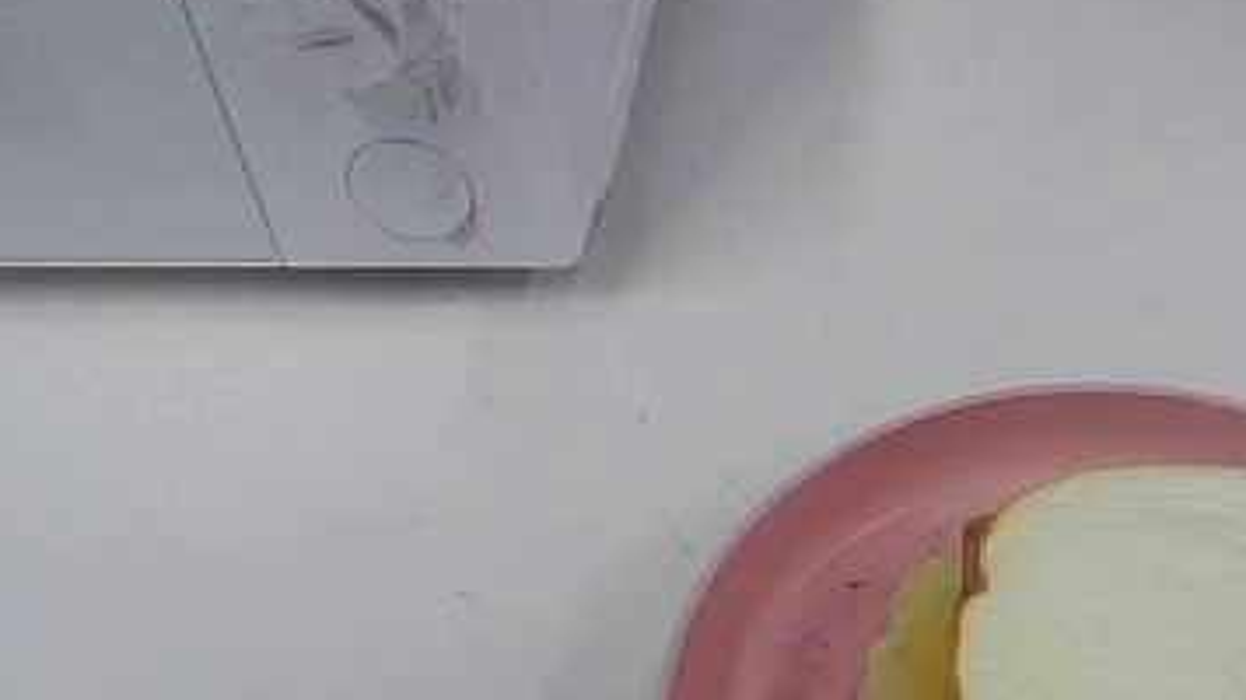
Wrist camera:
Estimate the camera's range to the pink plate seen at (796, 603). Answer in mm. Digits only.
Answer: 442
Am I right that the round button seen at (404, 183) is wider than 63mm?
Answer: No.
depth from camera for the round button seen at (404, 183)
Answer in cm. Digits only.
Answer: 51
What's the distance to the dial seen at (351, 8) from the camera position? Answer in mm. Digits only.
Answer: 444
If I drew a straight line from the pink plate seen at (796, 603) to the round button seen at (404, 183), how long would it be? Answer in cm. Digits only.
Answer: 18
